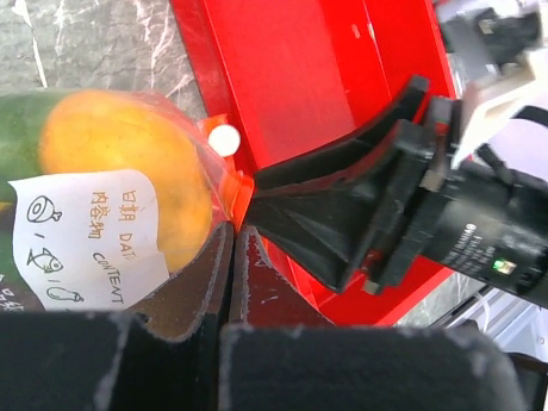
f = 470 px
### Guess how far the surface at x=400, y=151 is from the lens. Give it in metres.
0.200 m

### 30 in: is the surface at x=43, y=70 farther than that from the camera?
no

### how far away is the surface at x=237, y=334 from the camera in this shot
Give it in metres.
0.034 m

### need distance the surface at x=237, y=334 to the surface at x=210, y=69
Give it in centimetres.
36.8 cm

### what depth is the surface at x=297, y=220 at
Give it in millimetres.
255 mm

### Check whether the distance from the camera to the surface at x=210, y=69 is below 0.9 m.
yes

